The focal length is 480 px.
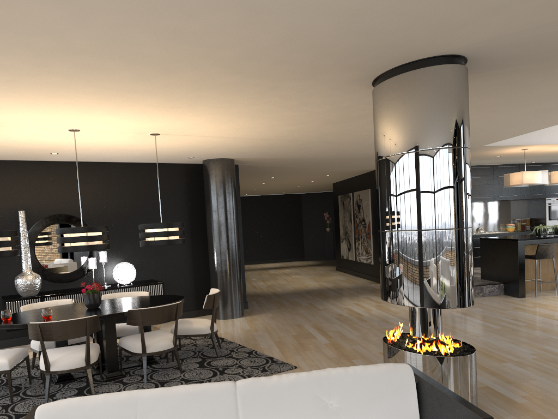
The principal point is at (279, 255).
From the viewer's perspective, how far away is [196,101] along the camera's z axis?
4340 millimetres

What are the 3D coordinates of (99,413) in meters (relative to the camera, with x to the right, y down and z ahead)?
(-0.86, 0.76, 2.31)

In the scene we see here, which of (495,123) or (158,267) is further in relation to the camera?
(158,267)

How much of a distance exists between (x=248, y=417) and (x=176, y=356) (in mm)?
3021

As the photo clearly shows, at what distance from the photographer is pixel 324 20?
2742mm

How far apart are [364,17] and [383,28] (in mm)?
238

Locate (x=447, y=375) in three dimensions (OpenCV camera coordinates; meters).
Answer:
(1.27, 0.90, 3.62)

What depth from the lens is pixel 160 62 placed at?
328 centimetres

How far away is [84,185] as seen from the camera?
7.58 meters

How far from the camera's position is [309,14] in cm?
265

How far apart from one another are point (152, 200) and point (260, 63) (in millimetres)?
5183

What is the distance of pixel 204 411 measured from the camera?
2.37 meters

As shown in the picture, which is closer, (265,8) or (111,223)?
(265,8)

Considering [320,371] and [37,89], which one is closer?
[320,371]

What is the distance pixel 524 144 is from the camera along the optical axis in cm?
856

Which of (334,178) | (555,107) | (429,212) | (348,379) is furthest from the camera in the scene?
(334,178)

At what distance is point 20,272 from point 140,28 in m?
5.60

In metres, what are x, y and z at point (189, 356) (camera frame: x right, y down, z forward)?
(-1.10, 1.25, 5.95)

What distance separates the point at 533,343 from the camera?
5.72 m

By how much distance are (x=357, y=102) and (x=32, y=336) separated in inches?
151

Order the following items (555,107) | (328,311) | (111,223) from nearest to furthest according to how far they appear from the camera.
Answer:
1. (555,107)
2. (111,223)
3. (328,311)

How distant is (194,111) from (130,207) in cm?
371

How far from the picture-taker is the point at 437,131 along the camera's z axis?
3506 millimetres
